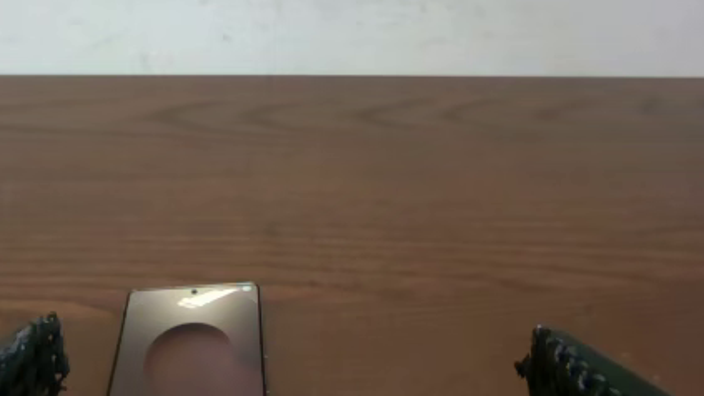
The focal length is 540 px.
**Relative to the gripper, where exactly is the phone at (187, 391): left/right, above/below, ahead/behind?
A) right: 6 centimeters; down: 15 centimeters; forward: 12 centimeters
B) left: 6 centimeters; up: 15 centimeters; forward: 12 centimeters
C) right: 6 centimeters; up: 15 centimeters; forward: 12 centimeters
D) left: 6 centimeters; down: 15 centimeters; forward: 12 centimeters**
D

